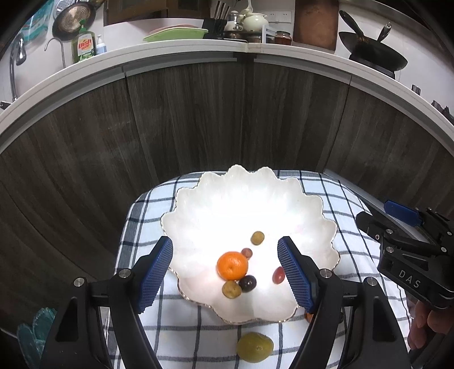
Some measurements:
As for the checked cloth and the white scalloped bowl, the farther away is the white scalloped bowl.
In reality, the orange tangerine at [232, 264] is 0.045 m wide.
The direct distance between the white scalloped bowl at [215, 218] and the orange tangerine at [232, 264] works out to 0.116 m.
